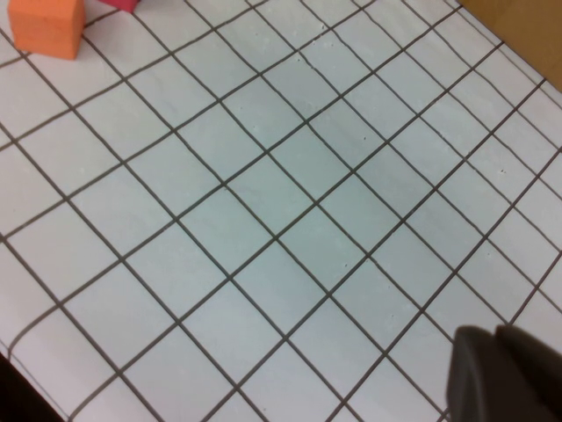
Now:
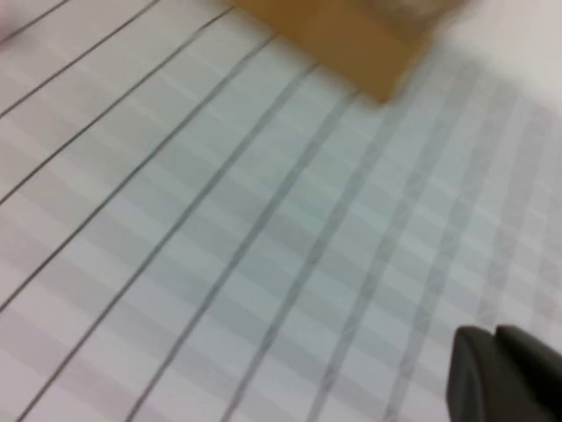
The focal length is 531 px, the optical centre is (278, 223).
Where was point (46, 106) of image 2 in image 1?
[263, 22]
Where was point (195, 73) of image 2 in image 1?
[410, 14]
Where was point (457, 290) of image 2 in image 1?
out of view
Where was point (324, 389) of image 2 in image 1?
hidden
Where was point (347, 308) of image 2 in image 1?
[515, 298]
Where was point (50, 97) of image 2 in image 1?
[268, 13]
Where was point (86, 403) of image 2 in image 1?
[247, 312]
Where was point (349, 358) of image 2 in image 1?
hidden
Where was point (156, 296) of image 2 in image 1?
[327, 232]
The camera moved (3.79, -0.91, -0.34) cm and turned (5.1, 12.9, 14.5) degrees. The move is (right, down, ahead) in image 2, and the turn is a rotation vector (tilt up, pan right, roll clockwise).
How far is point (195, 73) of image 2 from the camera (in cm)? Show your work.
Same point in image 1: (410, 14)
Lens distortion: small
Without the rotation = (410, 14) rotated by (-5.1, -12.9, -14.5) degrees = (239, 60)
Shift in x = 239 - 195 = 44 px
Pixels from centre = 239 - 278 = -39 px
Depth = (focal length × move right - pixels from centre × move ahead) / shift = (531 × 3.79 - (-39) × (-0.34)) / 44 = (2012.49 - 13.26) / 44 = 1999.23 / 44 = 45.4 cm
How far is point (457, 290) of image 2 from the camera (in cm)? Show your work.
Same point in image 1: out of view, so can't triangulate
Depth ≈ 44.0 cm
